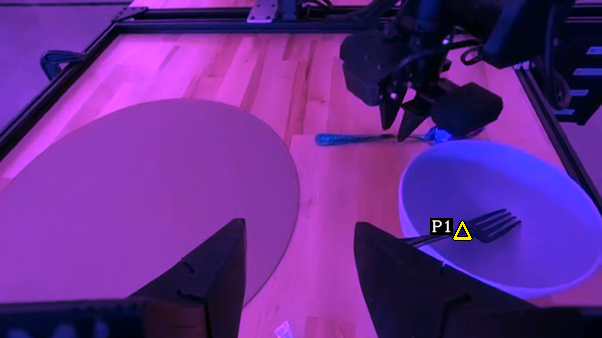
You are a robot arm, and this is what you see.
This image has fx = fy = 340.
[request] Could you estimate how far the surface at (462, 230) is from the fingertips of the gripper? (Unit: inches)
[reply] 10.6 inches.
